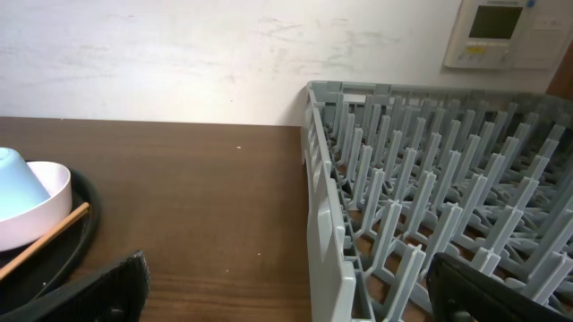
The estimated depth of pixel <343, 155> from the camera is 19.3 in.
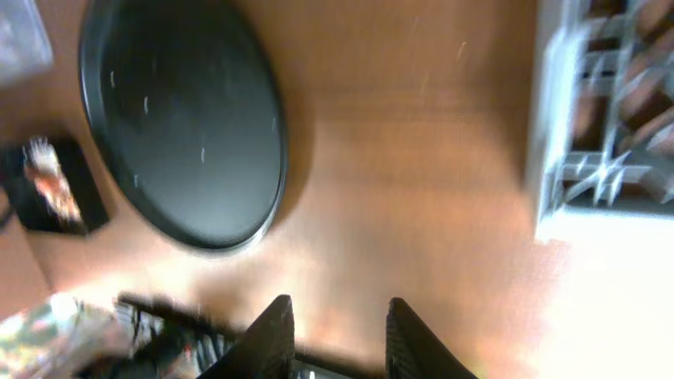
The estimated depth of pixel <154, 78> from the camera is 17.7 in.
